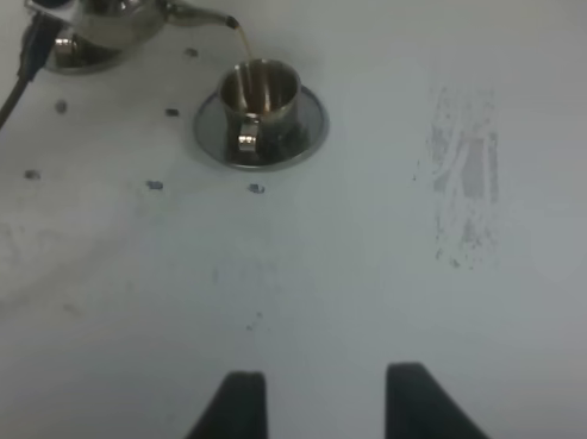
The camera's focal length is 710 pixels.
How far back from the lens is point (x=111, y=107)? Roughly is fine. Tell me briefly.
Around 546 millimetres.
Kindly provide the distance between point (x=357, y=195) and point (x=226, y=35). Roughly is fine. Tell me briefly.
Roughly 209 millimetres in a straight line.
What depth would a depth sensor at the camera report for point (x=357, y=195)? Roughly is fine. Tell me briefly.
Approximately 480 millimetres.
farther from camera: point (x=149, y=259) or point (x=226, y=35)? Tell me briefly.
Farther: point (x=226, y=35)
How far does the camera sit from point (x=551, y=188)? Roughly is fine. Tell me briefly.
Looks like 478 millimetres.
Work out how far point (x=530, y=199) is from the camera's viewpoint. Roughly is fine. Tell me briefly.
Looks like 473 millimetres.
distance camera point (x=531, y=211)
Roughly is fine. Tell me briefly.
Roughly 466 millimetres.
